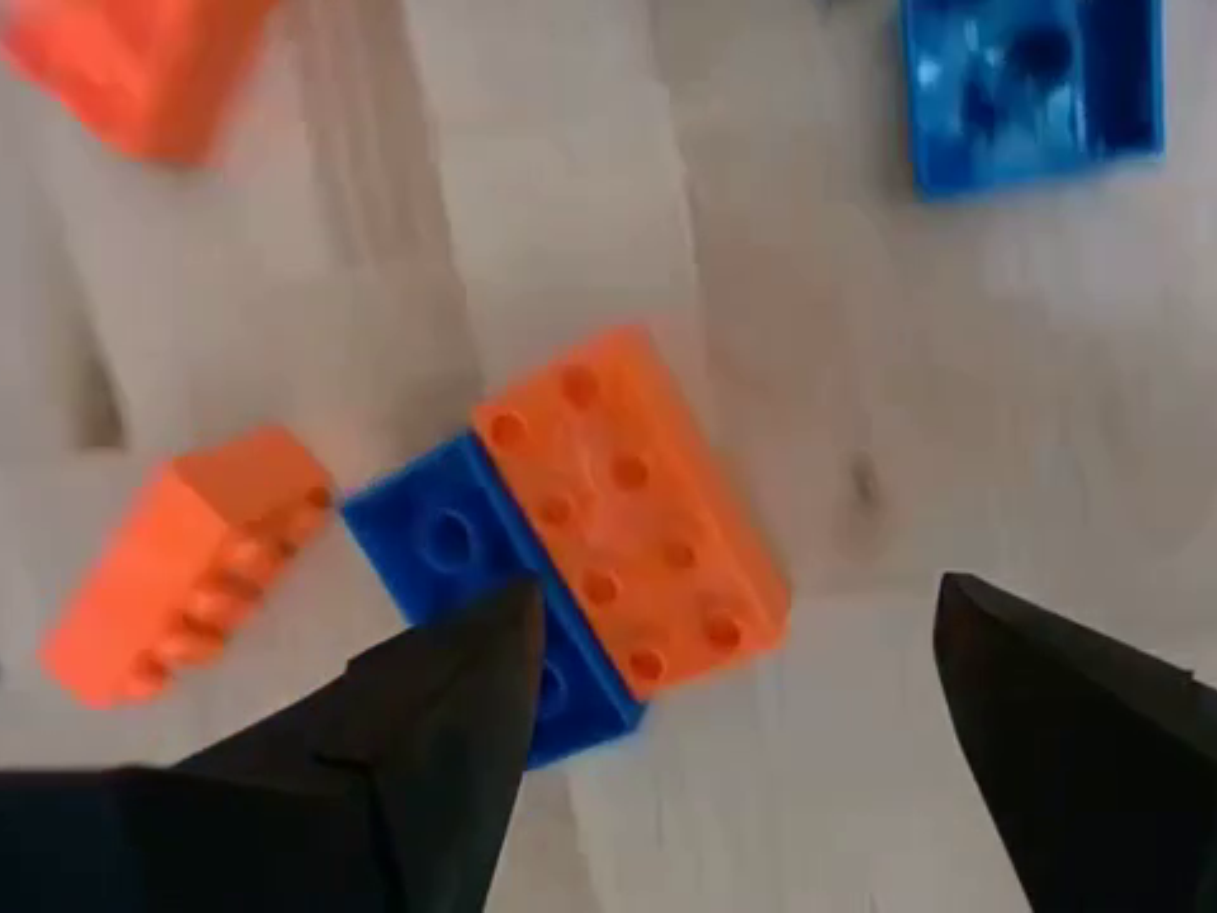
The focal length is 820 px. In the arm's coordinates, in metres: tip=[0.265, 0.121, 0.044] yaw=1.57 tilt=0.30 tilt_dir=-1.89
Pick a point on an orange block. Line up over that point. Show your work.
Orange block: at (632, 505)
Going straight down, the gripper lands at: (806, 489)
Error right in the picture ≈ -0.027 m
Error up in the picture ≈ 0.001 m
Picture right, in the arm's axes = (cos(yaw), sin(yaw)) = (cos(1.57), sin(1.57)) = (0.001, 1.000)
Picture up, in the arm's axes = (-sin(yaw), cos(yaw)) = (-1.000, 0.001)
Move = error right * picture right + error up * picture up = -0.027 * (0.001, 1.000) + 0.001 * (-1.000, 0.001) = (-0.001, -0.027) m
Goal = tip + move = (0.265, 0.121) + (-0.001, -0.027) = (0.264, 0.094) m
Length of the move = sqrt((-0.001)^2 + (-0.027)^2) = 0.027 m
Lined up already (within 0.02 m)? 0.027 >= 0.02, so no
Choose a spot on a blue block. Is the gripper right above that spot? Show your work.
Blue block: at (447, 546)
Going straight down, the gripper lands at: (806, 489)
Error right in the picture ≈ -0.062 m
Error up in the picture ≈ -0.009 m
Picture right, in the arm's axes = (cos(yaw), sin(yaw)) = (cos(1.57), sin(1.57)) = (0.001, 1.000)
Picture up, in the arm's axes = (-sin(yaw), cos(yaw)) = (-1.000, 0.001)
Move = error right * picture right + error up * picture up = -0.062 * (0.001, 1.000) + (-0.009) * (-1.000, 0.001) = (0.009, -0.062) m
Goal = tip + move = (0.265, 0.121) + (0.009, -0.062) = (0.274, 0.059) m
Length of the move = sqrt(0.009^2 + (-0.062)^2) = 0.063 m
Lined up (within 0.02 m)? 0.063 >= 0.02, so no
